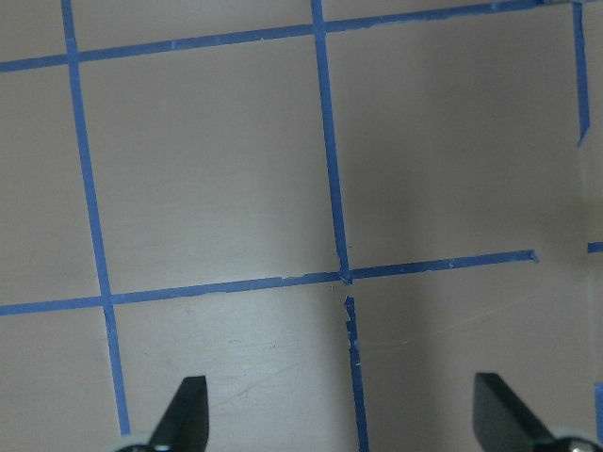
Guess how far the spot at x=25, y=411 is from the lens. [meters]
0.449
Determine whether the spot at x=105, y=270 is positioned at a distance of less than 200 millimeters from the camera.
No
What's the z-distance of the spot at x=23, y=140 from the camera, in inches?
16.8
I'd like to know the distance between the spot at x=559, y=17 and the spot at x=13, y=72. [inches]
20.7
